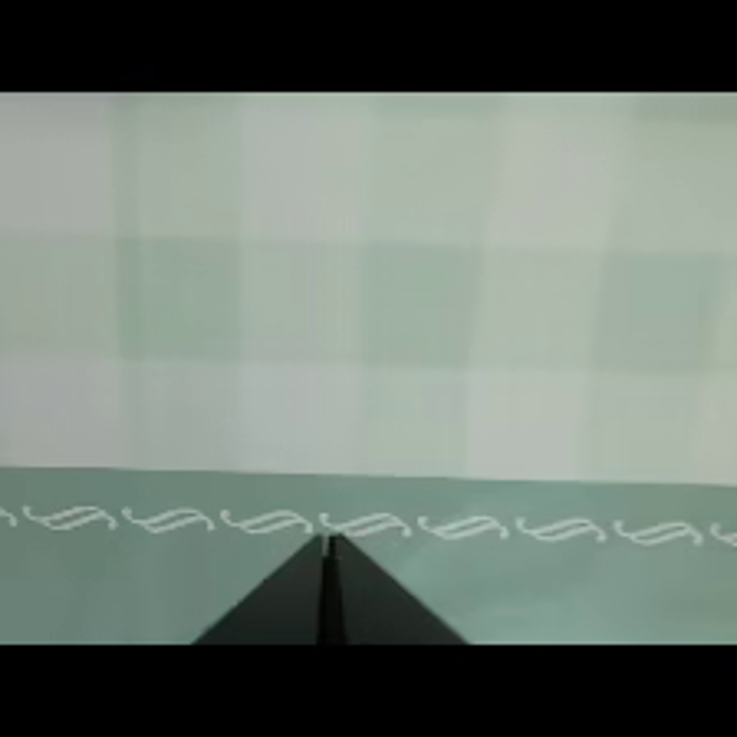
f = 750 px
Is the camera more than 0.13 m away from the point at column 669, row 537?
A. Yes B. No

A

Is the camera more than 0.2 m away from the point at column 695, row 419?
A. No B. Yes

B

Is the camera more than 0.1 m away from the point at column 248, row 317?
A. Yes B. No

A

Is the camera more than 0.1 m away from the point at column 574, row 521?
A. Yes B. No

A

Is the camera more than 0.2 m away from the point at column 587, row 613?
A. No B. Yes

B

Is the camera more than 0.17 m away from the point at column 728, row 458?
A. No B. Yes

B

